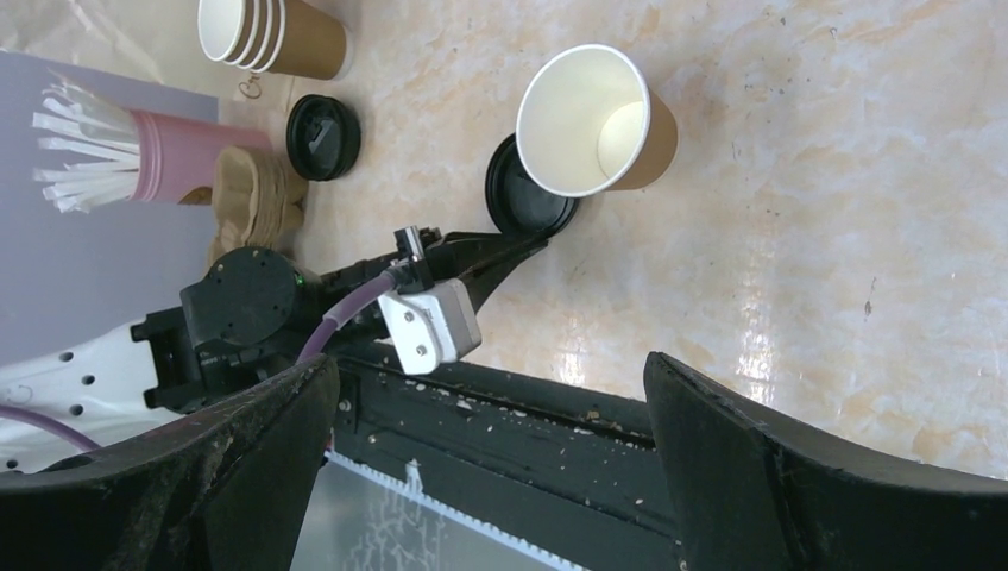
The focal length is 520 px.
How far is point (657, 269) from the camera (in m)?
0.374
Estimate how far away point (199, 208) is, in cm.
81.6
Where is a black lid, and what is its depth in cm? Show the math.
Pixel: (323, 125)
Opposite edges: (323, 96), (323, 180)
Size in the image = 180 - 96 = 84 px
True size ≈ 8.9 cm
Distance from the camera = focal length × true size / size in the image = 520 × 8.9 / 84 = 55.1 cm
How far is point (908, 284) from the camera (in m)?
0.286
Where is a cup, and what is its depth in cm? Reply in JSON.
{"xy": [597, 130], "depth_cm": 38.4}
